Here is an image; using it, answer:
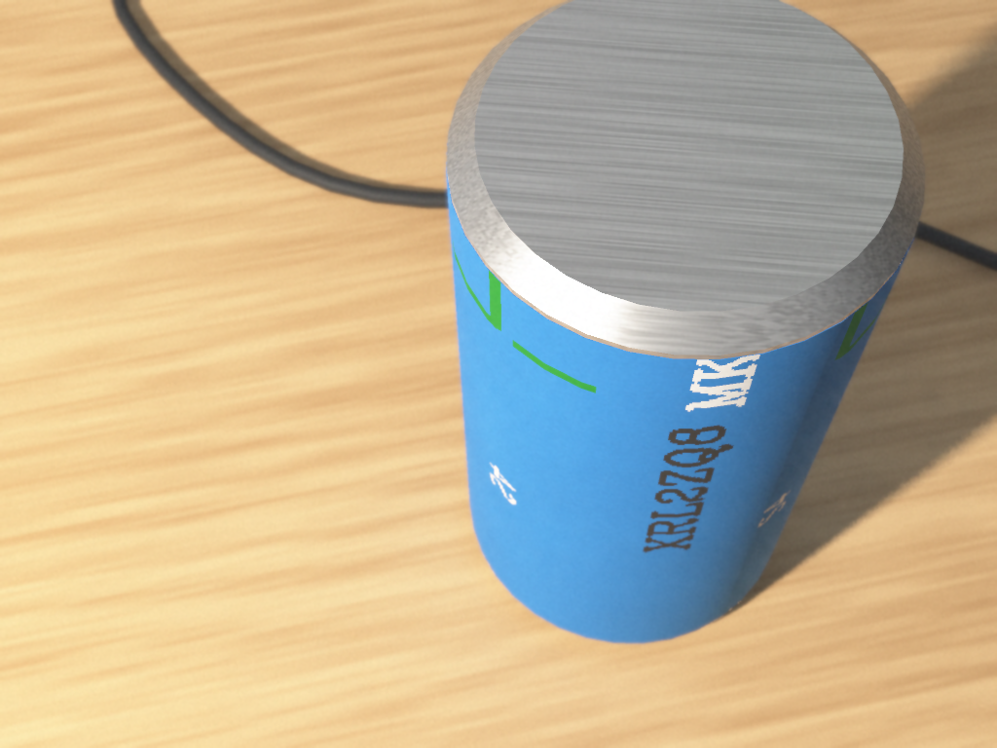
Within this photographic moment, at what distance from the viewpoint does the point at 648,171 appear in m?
0.173

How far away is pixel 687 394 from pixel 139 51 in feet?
0.755

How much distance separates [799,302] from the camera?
0.164m

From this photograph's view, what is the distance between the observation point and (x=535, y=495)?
216 millimetres

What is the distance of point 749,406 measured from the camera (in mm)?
177

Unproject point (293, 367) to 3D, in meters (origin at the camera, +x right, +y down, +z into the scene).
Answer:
(-0.047, -0.001, 0.300)

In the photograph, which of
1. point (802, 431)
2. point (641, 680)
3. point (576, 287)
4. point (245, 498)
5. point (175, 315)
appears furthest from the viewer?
point (175, 315)

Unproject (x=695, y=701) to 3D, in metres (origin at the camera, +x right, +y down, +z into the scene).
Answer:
(0.040, 0.066, 0.261)

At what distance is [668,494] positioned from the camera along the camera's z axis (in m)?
0.200

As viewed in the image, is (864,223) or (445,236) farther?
(445,236)

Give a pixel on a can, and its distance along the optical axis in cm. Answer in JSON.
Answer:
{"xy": [664, 293], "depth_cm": 16.4}

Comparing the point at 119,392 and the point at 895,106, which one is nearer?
the point at 895,106

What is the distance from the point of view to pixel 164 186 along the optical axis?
327mm

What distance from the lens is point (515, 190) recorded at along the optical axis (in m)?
0.172

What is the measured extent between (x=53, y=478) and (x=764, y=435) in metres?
0.169

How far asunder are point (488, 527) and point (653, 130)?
101mm

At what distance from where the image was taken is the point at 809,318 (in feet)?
0.540

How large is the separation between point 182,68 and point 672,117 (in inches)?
8.10
